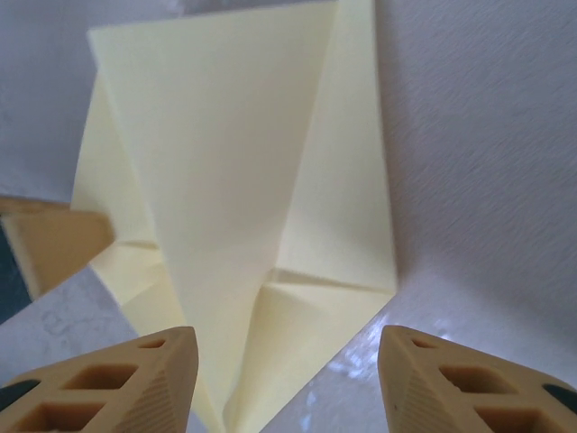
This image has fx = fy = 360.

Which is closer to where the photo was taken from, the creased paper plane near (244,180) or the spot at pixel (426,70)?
the spot at pixel (426,70)
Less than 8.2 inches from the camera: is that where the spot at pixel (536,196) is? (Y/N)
Y
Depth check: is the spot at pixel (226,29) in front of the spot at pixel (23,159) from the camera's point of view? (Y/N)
Y
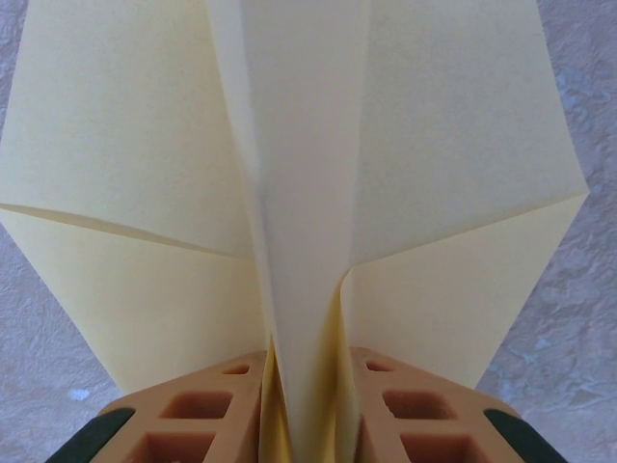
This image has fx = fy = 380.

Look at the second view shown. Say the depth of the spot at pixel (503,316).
~3.5 inches
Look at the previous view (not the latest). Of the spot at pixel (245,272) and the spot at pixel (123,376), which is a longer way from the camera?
the spot at pixel (245,272)
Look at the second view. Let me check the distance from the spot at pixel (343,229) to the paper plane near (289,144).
~0.9 inches
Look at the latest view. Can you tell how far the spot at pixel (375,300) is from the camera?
~3.5 inches
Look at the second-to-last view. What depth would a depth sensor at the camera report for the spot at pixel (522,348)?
~4.1 inches
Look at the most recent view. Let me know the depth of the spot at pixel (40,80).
~3.5 inches
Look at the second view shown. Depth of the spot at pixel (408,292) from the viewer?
~3.5 inches
